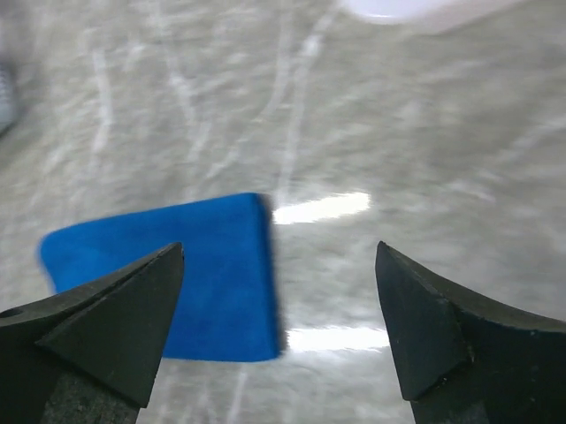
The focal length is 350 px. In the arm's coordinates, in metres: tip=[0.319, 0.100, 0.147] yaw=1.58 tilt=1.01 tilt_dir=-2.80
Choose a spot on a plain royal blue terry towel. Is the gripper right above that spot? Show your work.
Plain royal blue terry towel: at (225, 320)
Going straight down, the gripper lands at: (366, 243)
Gap right in the picture: about -0.126 m
Gap up in the picture: about -0.072 m
Picture right, in the arm's axes = (cos(yaw), sin(yaw)) = (cos(1.58), sin(1.58)) = (-0.009, 1.000)
Picture up, in the arm's axes = (-sin(yaw), cos(yaw)) = (-1.000, -0.009)
Move = gap right * picture right + gap up * picture up = -0.126 * (-0.009, 1.000) + (-0.072) * (-1.000, -0.009) = (0.073, -0.125) m
Goal = tip + move = (0.319, 0.100) + (0.073, -0.125) = (0.392, -0.025) m
Distance to move = sqrt(0.073^2 + (-0.125)^2) = 0.145 m
Lined up (within 0.02 m)? 0.145 >= 0.02, so no
